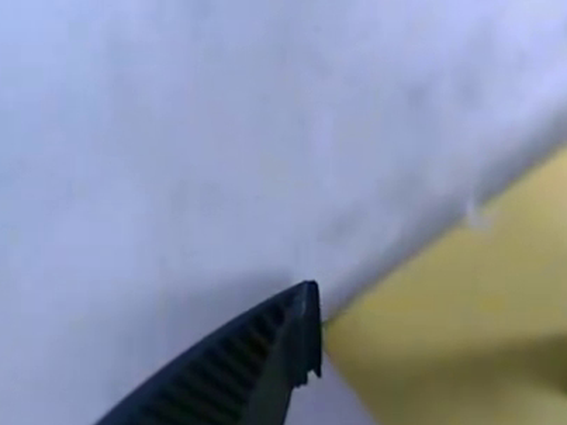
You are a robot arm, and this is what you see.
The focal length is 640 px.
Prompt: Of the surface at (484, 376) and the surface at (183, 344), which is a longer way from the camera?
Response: The surface at (183, 344)

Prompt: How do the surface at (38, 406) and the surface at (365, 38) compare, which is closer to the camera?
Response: The surface at (365, 38)

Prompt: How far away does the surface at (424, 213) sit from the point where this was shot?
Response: 0.136 m

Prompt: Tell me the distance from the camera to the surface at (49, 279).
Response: 0.163 m

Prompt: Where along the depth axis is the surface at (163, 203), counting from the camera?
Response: 0.152 m

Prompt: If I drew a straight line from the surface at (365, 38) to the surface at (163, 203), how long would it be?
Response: 0.060 m

